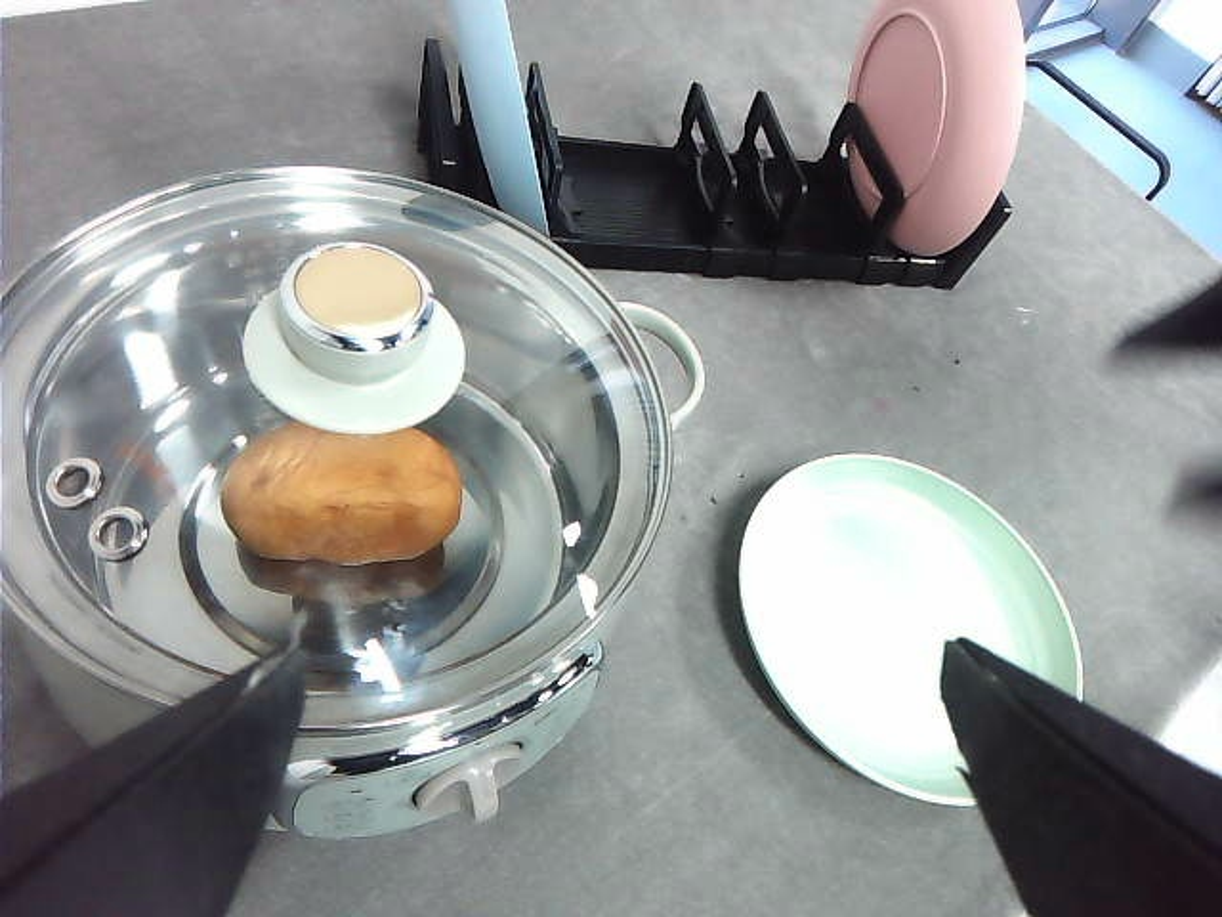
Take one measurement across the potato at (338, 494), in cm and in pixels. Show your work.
Real size ≈ 9.2 cm
Edges: (222, 487), (458, 502)
Size in the image = √((458 - 222)² + (502 - 487)²) = 236 px
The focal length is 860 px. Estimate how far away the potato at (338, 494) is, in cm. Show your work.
Depth = focal length × real size / size in the image = 860 × 9.2 / 236 = 33.5 cm
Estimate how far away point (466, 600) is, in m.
0.40
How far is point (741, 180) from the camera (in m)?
0.67
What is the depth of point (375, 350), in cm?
27.0
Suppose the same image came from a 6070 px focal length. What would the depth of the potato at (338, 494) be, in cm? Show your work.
Depth = focal length × real size / size in the image = 6070 × 9.2 / 236 = 236.6 cm
